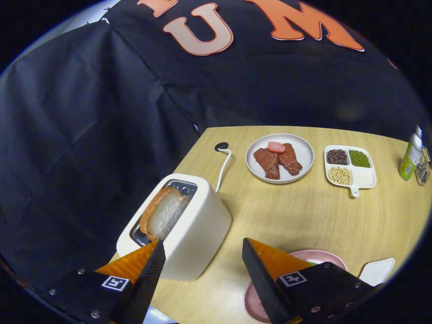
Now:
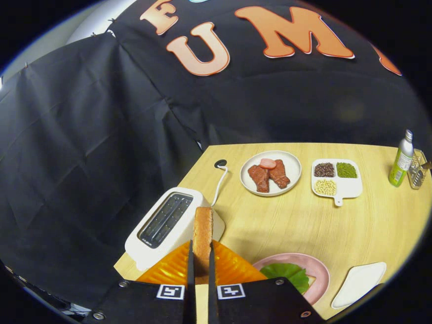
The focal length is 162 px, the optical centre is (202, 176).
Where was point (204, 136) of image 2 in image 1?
[201, 118]
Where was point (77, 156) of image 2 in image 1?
[65, 144]
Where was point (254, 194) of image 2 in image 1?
[263, 181]
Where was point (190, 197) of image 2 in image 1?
[194, 186]
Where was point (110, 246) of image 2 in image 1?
[104, 239]
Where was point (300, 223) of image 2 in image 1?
[315, 214]
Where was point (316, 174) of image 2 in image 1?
[329, 160]
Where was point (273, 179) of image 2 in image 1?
[283, 164]
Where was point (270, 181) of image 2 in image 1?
[280, 166]
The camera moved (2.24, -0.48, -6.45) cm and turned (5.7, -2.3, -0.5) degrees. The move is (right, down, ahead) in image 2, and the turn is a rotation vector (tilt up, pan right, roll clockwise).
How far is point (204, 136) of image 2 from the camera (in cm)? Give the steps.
Same point in image 1: (201, 118)
Lens distortion: too large to triangulate
Estimated depth ≈ 106.5 cm
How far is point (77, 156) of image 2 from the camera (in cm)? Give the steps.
Same point in image 1: (65, 144)
Lens distortion: too large to triangulate
Estimated depth ≈ 60.8 cm
